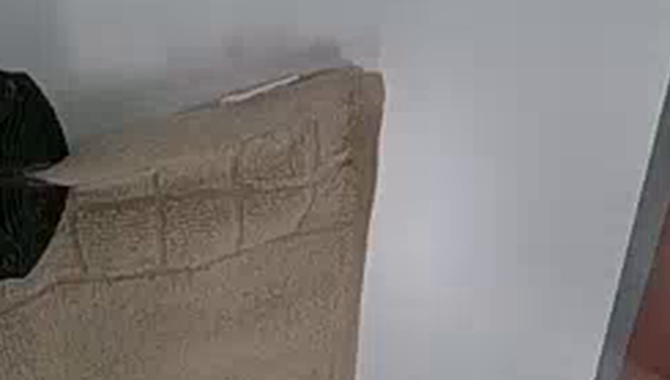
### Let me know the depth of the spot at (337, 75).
23.8 centimeters.

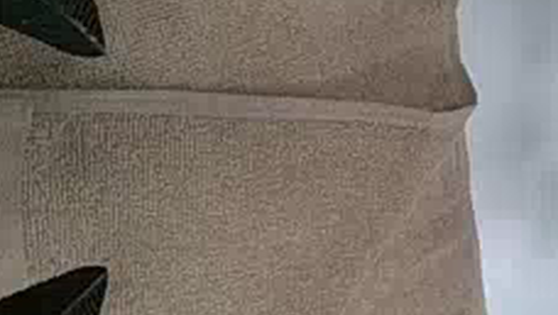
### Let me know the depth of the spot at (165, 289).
24.6 centimeters.

